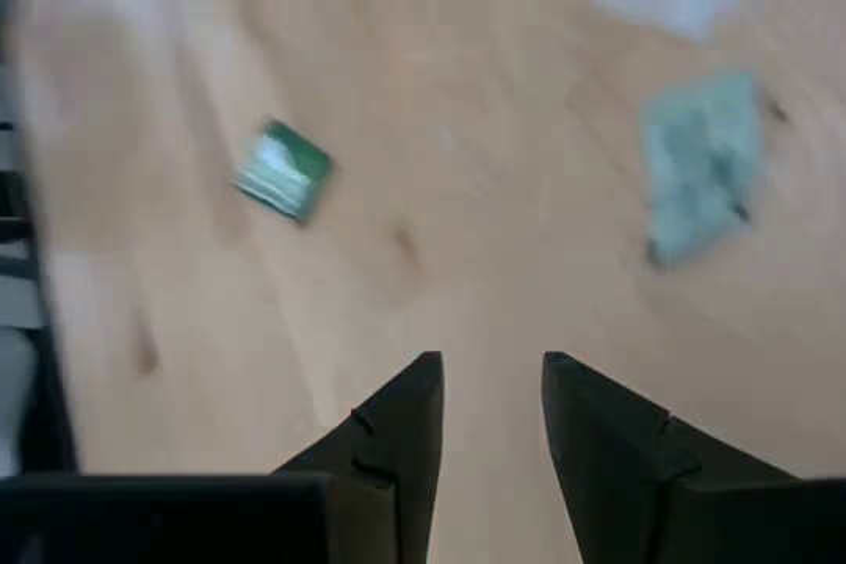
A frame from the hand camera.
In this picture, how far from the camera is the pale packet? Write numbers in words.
Fifteen centimetres
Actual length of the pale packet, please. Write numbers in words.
Five centimetres
